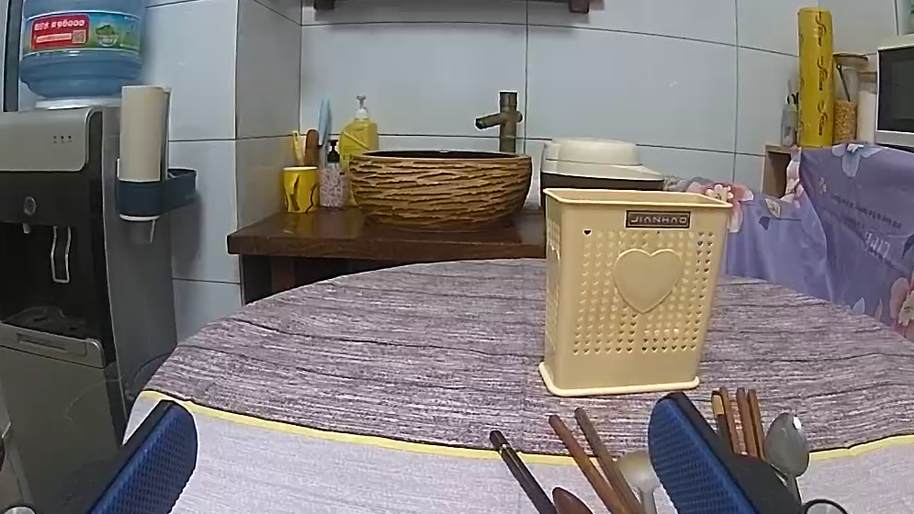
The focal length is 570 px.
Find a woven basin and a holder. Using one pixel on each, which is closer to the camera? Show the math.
Woven basin: pixel (438, 187), depth ~ 102.0 cm
Holder: pixel (631, 294), depth ~ 39.9 cm
Comparison: 39.9 < 102.0
Closer to the camera: holder
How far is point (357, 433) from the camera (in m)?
0.36
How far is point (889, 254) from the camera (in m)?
0.78
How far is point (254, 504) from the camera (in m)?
0.28
